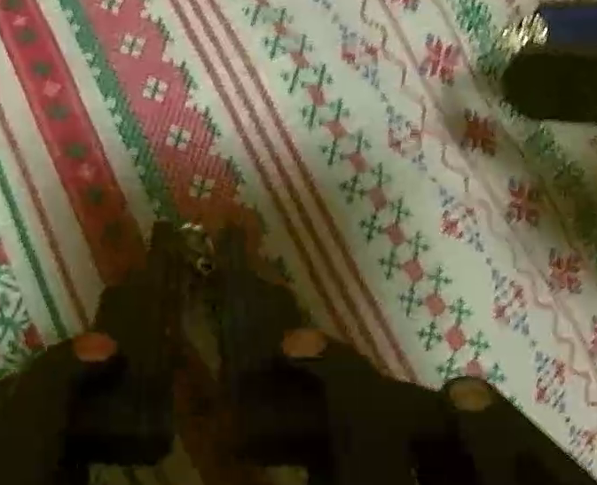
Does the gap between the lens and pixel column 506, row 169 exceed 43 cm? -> no
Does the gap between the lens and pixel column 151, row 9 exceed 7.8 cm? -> yes
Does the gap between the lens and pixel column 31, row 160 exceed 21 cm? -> no
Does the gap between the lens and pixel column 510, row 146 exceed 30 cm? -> no
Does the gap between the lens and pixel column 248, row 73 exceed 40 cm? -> no
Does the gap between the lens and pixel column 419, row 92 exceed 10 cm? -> yes
